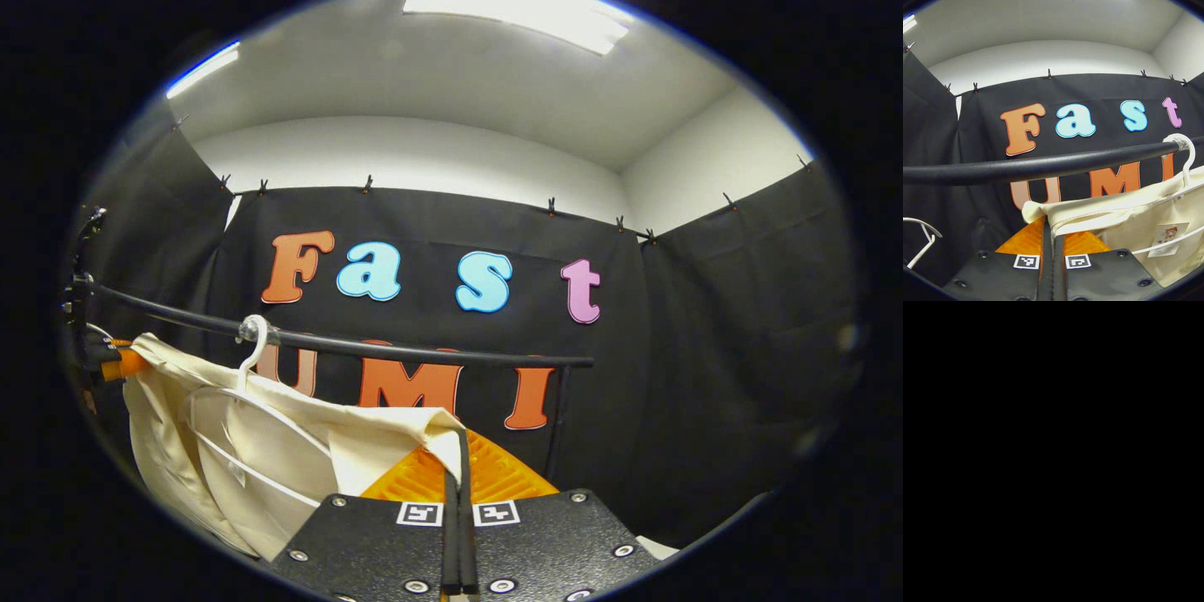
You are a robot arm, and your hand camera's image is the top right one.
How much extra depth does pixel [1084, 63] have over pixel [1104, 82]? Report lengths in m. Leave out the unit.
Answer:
0.150
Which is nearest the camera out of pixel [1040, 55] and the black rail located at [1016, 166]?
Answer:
black rail located at [1016, 166]
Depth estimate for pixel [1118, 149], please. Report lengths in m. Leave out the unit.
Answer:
0.138
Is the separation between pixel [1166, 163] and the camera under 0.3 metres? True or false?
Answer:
false
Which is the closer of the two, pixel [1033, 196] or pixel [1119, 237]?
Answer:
pixel [1119, 237]
